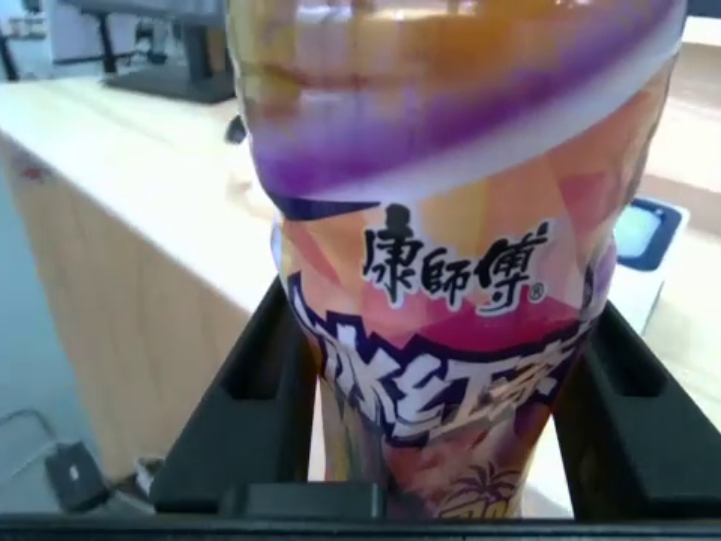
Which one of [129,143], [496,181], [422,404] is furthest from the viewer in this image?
[129,143]

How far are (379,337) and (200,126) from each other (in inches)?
28.29

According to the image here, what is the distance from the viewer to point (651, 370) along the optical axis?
8.2cm

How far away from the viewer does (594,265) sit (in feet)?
0.232

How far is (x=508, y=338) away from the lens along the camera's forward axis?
0.238 feet

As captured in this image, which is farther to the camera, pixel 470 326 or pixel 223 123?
pixel 223 123

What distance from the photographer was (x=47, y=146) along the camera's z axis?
631 mm

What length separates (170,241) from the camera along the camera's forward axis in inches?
17.25

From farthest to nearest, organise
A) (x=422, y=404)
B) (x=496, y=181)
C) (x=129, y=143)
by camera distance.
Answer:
1. (x=129, y=143)
2. (x=422, y=404)
3. (x=496, y=181)

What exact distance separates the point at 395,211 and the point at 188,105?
85.1cm

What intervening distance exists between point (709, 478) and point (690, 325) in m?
0.335

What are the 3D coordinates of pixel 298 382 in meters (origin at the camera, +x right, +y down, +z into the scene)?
(-0.011, 0.019, 0.086)

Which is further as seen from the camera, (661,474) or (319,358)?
(319,358)

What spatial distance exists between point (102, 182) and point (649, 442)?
22.96 inches

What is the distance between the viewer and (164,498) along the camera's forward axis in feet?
0.218

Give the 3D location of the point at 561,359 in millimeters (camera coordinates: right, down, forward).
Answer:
(33, 15, 80)

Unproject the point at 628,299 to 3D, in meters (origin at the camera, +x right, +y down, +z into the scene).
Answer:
(0.155, 0.017, 0.275)

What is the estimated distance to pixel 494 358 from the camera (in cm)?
7.4

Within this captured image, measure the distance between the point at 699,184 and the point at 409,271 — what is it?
25.49 inches

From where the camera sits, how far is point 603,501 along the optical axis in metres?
0.076

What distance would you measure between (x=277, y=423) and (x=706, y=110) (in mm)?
646

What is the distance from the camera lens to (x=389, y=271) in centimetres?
6.7

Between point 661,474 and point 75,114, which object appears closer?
point 661,474
